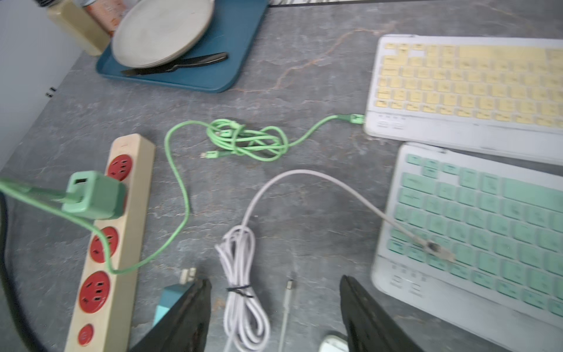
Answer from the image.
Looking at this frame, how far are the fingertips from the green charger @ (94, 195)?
8.3 inches away.
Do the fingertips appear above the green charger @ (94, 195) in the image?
No.
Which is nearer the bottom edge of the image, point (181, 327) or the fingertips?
Point (181, 327) is closer to the bottom edge than the fingertips.
